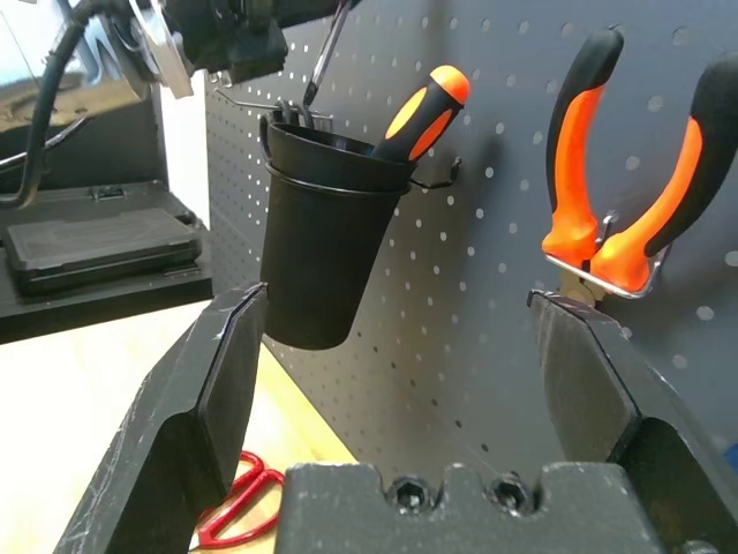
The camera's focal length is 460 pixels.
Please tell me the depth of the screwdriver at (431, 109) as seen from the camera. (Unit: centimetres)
Approx. 22.0 cm
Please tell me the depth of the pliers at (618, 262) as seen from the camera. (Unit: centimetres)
Approx. 17.3 cm
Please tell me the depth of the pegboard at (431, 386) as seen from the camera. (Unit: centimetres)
Approx. 33.0 cm
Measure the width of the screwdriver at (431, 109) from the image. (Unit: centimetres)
Approx. 2.3 cm
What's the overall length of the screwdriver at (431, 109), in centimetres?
Approx. 5.3 cm
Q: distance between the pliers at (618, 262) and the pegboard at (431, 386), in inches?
Approx. 7.3 in
